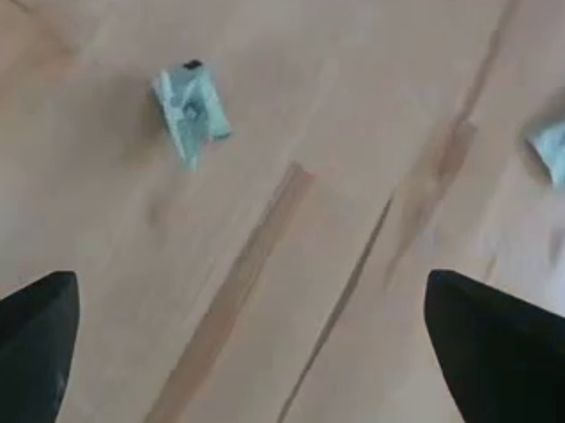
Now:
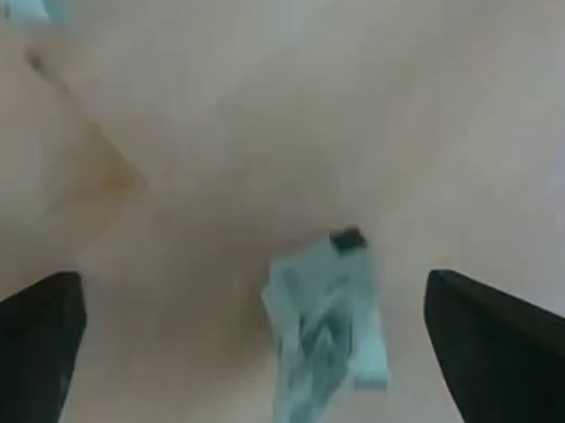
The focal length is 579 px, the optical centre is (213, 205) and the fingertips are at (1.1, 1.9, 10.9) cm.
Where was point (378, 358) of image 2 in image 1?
[222, 119]
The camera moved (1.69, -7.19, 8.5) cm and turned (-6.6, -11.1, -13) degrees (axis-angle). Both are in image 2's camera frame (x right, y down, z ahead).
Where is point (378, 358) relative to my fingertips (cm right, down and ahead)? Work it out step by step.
Match in image 1: (222, 119)
Lens distortion: small
Without the rotation = (222, 119) rotated by (6.6, 11.1, 13) degrees = (365, 64)
Disparity in y = 64 − 358 = -294 px
Pixels from centre = 64 − 205 = -141 px
Depth = (focal length × move down − pixels from centre × move ahead) ÷ disparity = (579 × (-7.19) − (-141) × 8.5) ÷ (-294) = (-4163.01 − (-1198.5)) ÷ (-294) = -2964.51 ÷ (-294) = 10.1 cm
Right of the camera = (x − centre x) × depth ÷ focal length = (378 − 213) × 10.1 ÷ 579 = 2.9 cm
Down from the camera = (y − centre y) × depth ÷ focal length = (358 − 205) × 10.1 ÷ 579 = 2.7 cm
From the fingertips = (right, down, depth) − fingertips = (2.9, 2.7, 10.1) − (1.1, 1.9, 10.9) = (1.8, 0.8, -0.8) cm
If I closed now, would that point be between the fingertips? yes
